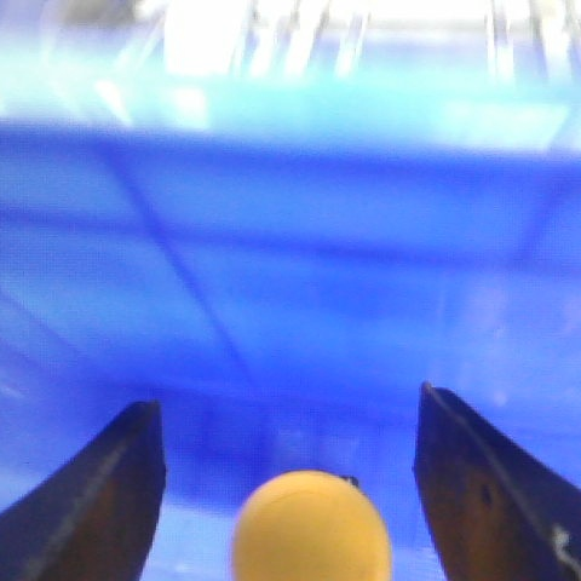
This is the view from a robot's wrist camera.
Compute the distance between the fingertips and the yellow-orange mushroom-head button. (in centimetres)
From the end effector fingertips to the yellow-orange mushroom-head button it is 3.6 cm.
